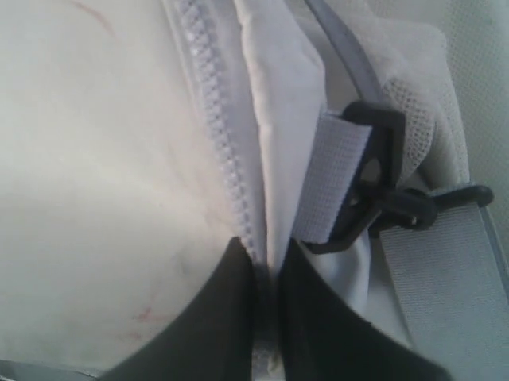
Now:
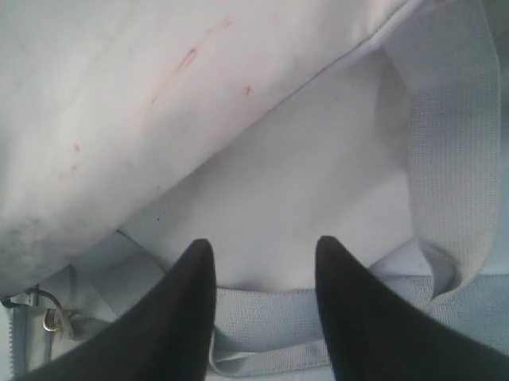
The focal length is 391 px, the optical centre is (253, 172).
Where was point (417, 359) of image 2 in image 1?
on the gripper
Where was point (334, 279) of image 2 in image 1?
on the gripper
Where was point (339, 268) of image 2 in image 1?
on the gripper
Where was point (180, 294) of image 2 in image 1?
on the gripper
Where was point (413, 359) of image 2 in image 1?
on the gripper
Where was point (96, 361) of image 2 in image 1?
on the gripper
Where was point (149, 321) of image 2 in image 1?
on the gripper
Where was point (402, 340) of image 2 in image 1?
on the gripper
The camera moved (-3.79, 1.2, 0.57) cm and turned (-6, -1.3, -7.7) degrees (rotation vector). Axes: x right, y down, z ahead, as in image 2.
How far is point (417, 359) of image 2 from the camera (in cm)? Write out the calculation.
Same point in image 1: it moves with the camera, so can't triangulate
Depth by eye: about 6.0 cm
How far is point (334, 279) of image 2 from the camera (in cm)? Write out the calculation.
Same point in image 1: it moves with the camera, so can't triangulate
Depth by eye: about 9.4 cm
